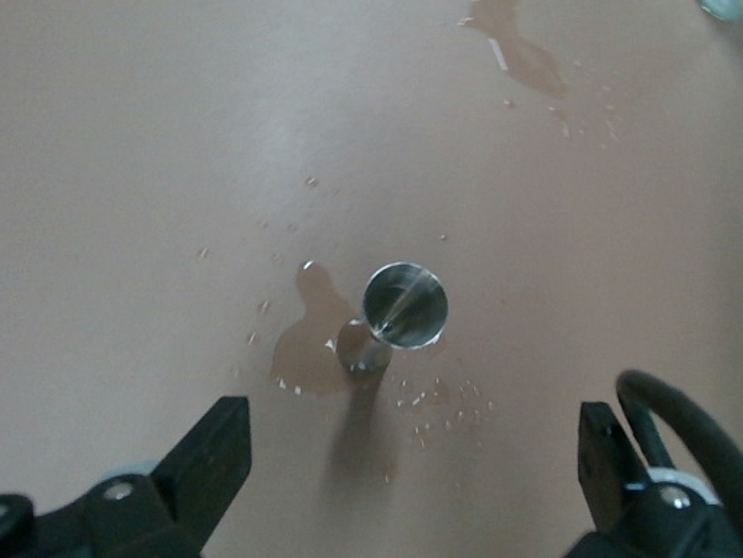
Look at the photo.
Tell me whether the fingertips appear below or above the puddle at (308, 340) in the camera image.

Below.

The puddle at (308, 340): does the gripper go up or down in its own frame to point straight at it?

Down.

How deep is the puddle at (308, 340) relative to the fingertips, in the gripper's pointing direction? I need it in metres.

0.225 m.

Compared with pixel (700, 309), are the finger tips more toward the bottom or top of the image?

Bottom.

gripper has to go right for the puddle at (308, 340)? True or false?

False.

